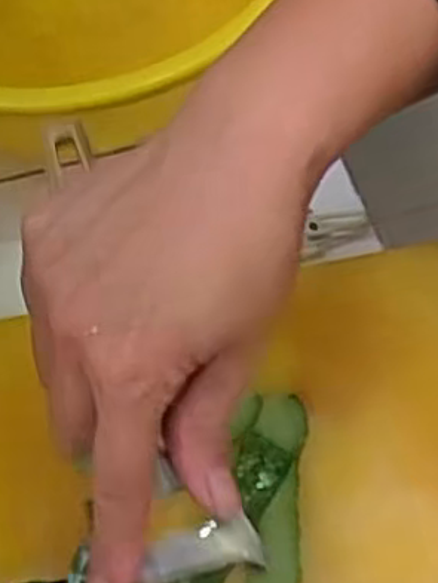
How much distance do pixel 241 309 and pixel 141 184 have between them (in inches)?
2.01

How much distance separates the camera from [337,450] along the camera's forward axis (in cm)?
42.4

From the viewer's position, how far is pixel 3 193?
1.609 feet

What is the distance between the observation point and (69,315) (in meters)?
0.290

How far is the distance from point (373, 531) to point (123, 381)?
0.579 ft

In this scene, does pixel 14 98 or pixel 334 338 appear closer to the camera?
pixel 14 98

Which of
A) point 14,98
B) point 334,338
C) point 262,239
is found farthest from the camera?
point 334,338

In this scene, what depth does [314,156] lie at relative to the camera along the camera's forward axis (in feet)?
0.940

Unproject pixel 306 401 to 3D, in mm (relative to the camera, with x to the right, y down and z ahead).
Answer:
(38, 48, 430)

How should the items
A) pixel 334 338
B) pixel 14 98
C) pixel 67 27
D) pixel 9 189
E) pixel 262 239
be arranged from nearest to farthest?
pixel 262 239 → pixel 14 98 → pixel 334 338 → pixel 9 189 → pixel 67 27

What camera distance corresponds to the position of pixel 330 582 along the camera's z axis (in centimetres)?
40.1

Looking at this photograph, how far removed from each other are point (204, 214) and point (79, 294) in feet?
0.151

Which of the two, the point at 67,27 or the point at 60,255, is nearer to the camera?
the point at 60,255

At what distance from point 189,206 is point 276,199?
26 mm

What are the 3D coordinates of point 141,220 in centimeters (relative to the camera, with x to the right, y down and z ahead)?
(-2.4, -2.2, 29.3)

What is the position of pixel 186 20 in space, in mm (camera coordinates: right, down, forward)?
(-19, -165, 562)

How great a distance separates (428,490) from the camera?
0.421m

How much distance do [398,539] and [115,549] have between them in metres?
0.156

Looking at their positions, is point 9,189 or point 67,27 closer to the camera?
point 9,189

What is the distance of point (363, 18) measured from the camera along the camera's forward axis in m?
0.288

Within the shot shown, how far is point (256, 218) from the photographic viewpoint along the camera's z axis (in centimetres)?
28.5

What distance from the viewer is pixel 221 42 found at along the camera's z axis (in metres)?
0.416

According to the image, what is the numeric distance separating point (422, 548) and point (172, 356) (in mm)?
181
